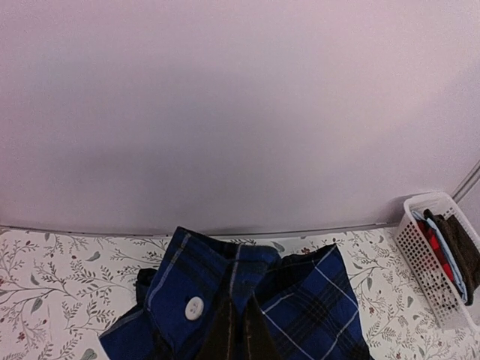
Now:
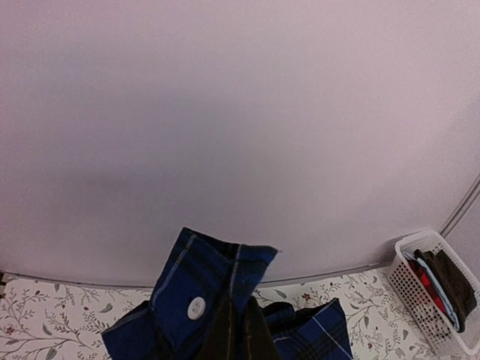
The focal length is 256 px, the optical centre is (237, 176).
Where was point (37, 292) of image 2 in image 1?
[28, 242]
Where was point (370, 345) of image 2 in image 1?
[371, 309]
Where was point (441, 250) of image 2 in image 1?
[452, 215]
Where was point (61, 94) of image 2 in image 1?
[36, 27]
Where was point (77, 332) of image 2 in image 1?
[63, 281]
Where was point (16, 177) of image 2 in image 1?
[0, 120]
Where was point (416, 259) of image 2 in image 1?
[426, 219]
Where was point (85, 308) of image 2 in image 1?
[73, 257]
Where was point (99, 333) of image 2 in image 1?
[85, 282]
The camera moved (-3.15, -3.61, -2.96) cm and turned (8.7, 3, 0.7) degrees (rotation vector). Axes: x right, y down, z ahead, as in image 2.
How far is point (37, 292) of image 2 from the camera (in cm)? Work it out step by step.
Same point in image 1: (28, 242)
Lens distortion: too large to triangulate
Depth by eye: about 33.3 cm
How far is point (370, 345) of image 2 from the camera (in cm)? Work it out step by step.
Same point in image 1: (371, 309)
Lens distortion: too large to triangulate
Depth by eye: about 39.8 cm
